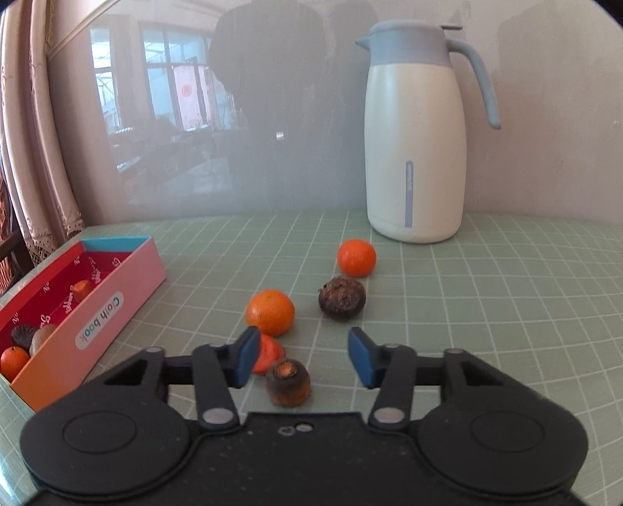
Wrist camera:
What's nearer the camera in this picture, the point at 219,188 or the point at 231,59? the point at 231,59
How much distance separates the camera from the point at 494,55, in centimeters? 26.4 cm
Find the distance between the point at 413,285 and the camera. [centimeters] 26.3 cm
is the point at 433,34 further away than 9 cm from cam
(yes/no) yes
